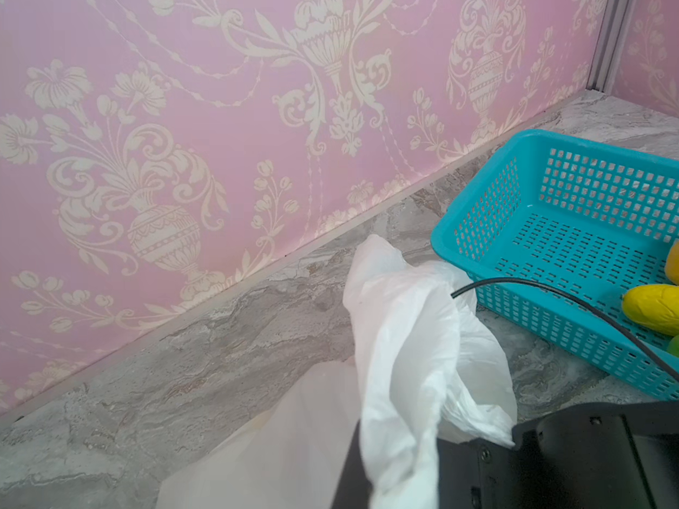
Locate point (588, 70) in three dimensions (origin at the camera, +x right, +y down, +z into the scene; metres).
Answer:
(0.563, -0.388, 0.738)

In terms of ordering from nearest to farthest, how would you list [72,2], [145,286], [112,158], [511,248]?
1. [72,2]
2. [112,158]
3. [511,248]
4. [145,286]

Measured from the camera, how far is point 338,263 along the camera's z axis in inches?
22.49

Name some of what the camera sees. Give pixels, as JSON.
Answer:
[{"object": "bag", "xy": [402, 336]}]

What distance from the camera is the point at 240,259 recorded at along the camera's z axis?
23.49 inches

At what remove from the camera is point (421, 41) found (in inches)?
20.58

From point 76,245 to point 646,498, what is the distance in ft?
1.837

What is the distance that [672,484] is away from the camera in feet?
0.461

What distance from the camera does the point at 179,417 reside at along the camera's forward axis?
18.52 inches

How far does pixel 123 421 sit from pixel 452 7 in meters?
0.688

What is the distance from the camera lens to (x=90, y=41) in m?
0.372

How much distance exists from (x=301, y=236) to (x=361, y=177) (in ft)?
0.451

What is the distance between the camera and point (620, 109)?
659 millimetres

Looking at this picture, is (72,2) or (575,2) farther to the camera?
(575,2)

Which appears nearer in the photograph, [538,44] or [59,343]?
[59,343]

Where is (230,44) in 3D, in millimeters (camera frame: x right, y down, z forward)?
(-124, -228, 421)

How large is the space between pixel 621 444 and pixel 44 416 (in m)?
0.625

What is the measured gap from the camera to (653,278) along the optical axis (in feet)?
1.398
